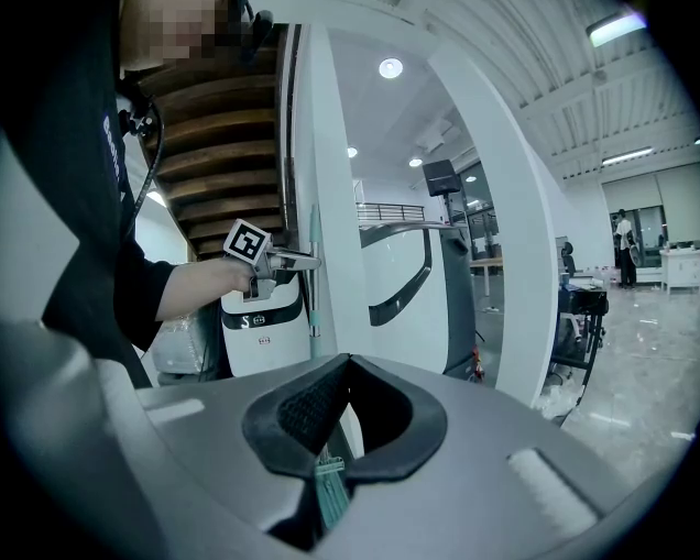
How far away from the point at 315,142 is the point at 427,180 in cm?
129.9

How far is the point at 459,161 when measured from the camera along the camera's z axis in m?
4.66

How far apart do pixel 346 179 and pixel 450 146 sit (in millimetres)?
6951

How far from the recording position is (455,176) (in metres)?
1.14

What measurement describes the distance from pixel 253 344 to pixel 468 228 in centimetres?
723.9

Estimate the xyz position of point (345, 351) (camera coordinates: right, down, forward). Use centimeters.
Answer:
(-1.2, 17.6, 39.3)

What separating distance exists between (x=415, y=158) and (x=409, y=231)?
660.8 cm

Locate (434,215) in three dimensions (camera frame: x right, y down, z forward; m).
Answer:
(3.738, -2.857, 6.575)

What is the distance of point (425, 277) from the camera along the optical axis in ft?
2.39

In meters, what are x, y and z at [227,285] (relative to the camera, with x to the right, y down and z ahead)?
(-0.224, 0.012, 0.264)

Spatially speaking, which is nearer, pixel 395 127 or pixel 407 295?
pixel 407 295

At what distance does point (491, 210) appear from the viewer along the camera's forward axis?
4.56 m

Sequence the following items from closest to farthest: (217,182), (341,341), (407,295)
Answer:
(341,341) < (407,295) < (217,182)

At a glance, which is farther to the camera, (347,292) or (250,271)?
(347,292)

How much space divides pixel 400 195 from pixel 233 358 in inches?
293.36

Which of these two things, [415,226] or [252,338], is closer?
[415,226]

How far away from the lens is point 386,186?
6186mm

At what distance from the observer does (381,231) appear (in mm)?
744

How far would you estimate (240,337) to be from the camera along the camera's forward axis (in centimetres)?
87.8

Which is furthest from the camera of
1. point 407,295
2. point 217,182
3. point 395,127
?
point 395,127

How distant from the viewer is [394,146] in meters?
4.67

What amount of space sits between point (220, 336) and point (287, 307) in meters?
0.77

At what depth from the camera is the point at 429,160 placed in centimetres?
523.4
